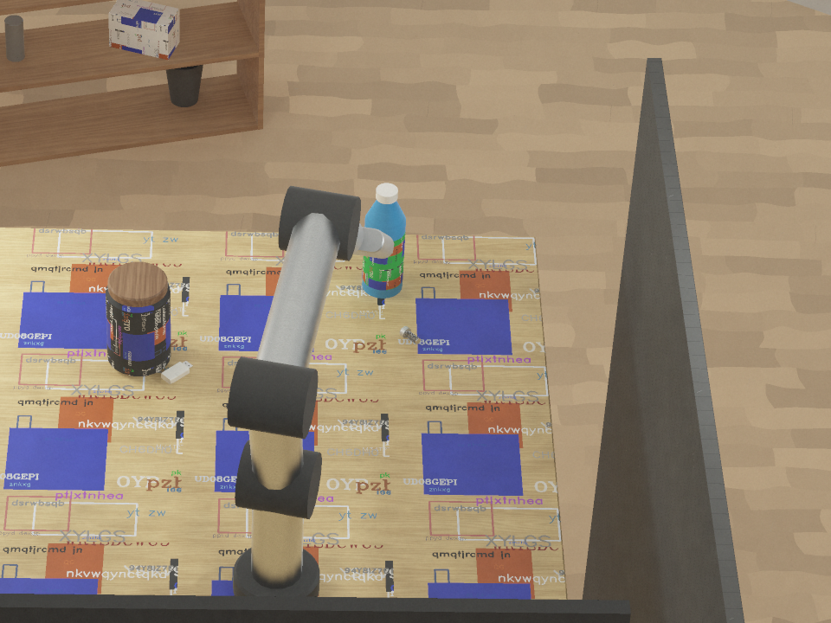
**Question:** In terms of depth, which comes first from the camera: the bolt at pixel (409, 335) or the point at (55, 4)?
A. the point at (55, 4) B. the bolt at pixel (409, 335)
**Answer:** B

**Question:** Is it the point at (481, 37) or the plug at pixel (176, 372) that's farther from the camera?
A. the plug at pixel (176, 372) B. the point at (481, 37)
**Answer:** B

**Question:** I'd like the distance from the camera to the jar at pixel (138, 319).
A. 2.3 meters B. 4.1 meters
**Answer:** B

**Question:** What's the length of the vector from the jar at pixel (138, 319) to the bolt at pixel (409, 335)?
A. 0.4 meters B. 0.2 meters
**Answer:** A

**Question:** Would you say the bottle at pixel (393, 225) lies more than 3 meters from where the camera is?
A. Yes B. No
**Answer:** A

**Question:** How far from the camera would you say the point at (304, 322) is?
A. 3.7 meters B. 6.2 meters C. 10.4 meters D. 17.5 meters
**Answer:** A

